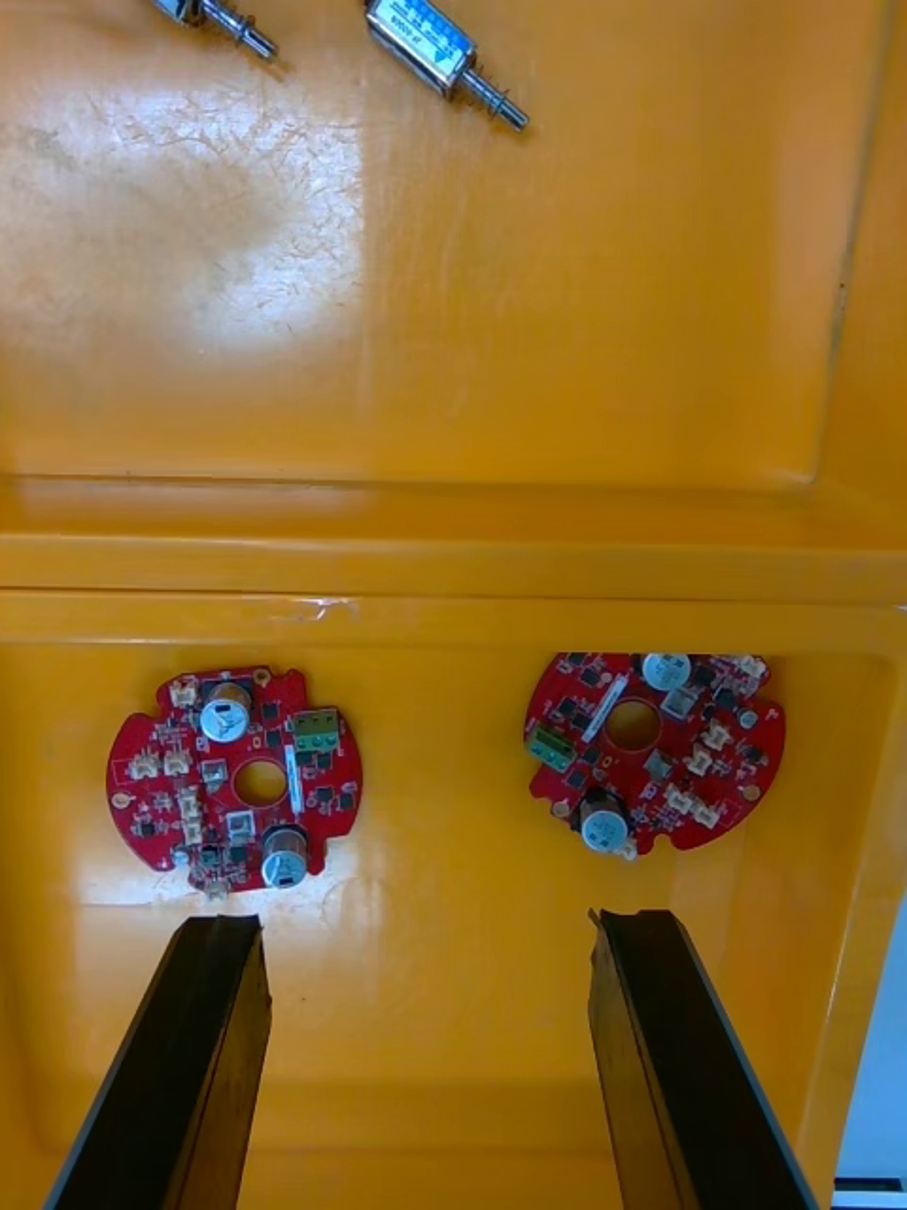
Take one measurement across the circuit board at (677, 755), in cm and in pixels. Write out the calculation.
Actual span ~ 8.9 cm
Edge pixels: (531, 753), (780, 758)
Span in pixels = sqrt((780 - 531)**2 + (758 - 753)**2) = 249 px
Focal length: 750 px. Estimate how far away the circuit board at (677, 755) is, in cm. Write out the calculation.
Distance from the camera = focal length * actual span / span in pixels = 750 * 8.9 / 249 = 26.8 cm
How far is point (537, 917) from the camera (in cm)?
30.0
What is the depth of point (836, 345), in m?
0.239
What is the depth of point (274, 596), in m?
0.195
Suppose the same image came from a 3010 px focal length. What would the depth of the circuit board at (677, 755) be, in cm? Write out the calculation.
Distance from the camera = focal length * actual span / span in pixels = 3010 * 8.9 / 249 = 107.6 cm
